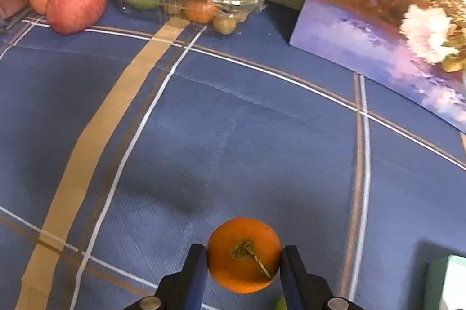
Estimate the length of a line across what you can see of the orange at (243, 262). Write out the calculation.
Real size ~ 3.5 cm
Endpoints: (243, 218), (243, 293)
Size in the image = 293 - 218 = 75 px
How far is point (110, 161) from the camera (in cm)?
19.8
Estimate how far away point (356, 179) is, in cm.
23.5
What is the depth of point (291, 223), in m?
0.207
